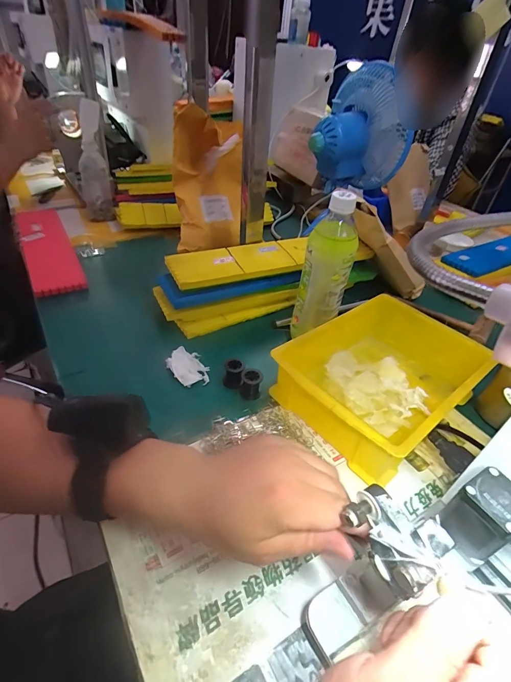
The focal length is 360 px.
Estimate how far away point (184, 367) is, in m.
0.472
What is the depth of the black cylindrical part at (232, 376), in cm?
46.6
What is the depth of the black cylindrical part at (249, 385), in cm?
46.0
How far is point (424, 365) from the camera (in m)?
0.404
